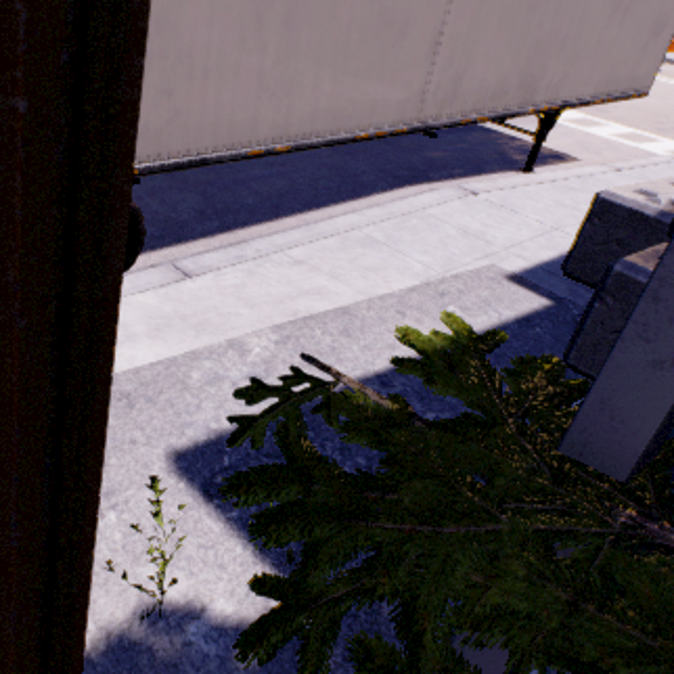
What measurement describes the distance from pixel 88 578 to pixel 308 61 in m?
7.05

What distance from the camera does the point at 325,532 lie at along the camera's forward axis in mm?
1641

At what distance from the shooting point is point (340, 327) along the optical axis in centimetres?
586

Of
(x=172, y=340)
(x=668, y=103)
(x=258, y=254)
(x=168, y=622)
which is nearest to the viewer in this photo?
(x=168, y=622)

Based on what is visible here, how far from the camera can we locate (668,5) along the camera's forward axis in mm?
13361

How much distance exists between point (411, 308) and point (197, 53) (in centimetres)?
316

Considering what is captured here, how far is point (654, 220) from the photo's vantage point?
7.21m

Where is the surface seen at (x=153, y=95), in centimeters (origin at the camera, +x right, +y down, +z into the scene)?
(-174, -228, 607)

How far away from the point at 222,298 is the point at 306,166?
5288 mm

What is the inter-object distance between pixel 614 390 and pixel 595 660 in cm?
64

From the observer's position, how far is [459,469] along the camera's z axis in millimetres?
1829

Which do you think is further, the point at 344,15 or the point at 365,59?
the point at 365,59

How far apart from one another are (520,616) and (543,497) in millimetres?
336

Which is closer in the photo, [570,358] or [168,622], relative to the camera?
[168,622]

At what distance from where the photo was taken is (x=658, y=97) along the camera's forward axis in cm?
3062

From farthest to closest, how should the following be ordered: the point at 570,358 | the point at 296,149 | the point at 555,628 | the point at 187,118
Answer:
the point at 296,149, the point at 187,118, the point at 570,358, the point at 555,628

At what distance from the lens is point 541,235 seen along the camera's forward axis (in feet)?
29.9

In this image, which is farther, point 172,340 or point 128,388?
point 172,340

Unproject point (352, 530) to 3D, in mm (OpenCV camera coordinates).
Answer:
(25, 467, 1655)

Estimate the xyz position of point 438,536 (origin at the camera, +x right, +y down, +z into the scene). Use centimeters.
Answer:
(23, 48, 168)

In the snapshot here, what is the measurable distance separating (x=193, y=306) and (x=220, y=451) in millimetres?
1990

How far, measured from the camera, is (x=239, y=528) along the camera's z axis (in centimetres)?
359

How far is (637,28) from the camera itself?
1291cm
